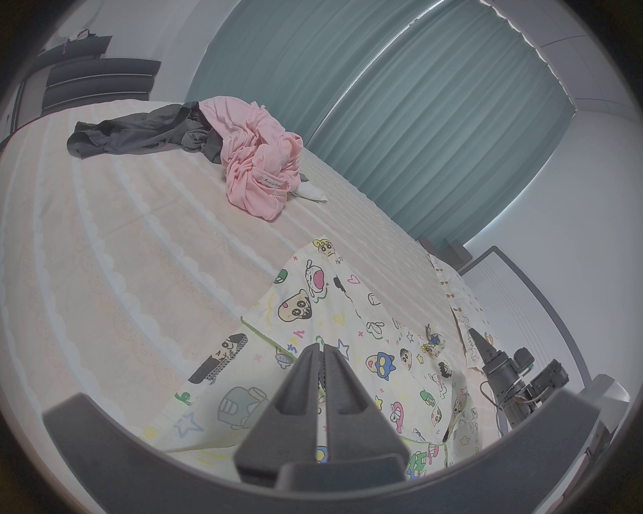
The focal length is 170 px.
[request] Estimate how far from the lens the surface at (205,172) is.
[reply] About 11.5 inches
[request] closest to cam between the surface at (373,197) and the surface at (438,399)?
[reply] The surface at (438,399)
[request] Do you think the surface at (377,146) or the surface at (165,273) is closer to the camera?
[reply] The surface at (165,273)
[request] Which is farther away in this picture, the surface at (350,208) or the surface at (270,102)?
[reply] The surface at (270,102)
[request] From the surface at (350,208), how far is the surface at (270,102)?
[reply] About 51.6 inches
